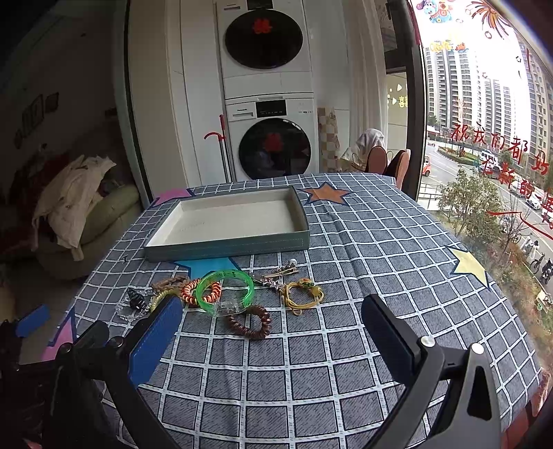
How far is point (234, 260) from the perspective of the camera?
336mm

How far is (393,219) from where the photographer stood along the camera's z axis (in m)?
0.40

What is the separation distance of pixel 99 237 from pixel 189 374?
3.694 ft

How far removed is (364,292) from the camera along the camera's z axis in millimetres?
254

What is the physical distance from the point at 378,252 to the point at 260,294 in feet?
0.66

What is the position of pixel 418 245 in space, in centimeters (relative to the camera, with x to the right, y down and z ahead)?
(26.4, 1.8, 31.6)

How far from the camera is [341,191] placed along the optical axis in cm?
53.7

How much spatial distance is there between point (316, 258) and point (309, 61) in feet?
4.53

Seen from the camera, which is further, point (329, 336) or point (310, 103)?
point (310, 103)

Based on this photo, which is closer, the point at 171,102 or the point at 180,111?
the point at 171,102

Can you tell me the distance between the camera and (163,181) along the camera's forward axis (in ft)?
3.76

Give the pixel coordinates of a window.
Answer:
(484, 138)

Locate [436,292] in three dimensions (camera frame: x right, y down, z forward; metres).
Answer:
(0.234, 0.080, 0.226)

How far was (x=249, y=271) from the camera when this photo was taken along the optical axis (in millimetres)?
313

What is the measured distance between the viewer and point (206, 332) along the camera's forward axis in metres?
0.23

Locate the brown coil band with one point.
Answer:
(250, 323)

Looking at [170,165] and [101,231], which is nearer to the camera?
[101,231]

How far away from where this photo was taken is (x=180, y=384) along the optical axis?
16.7 centimetres

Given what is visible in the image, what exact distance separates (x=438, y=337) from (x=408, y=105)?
1.23 m
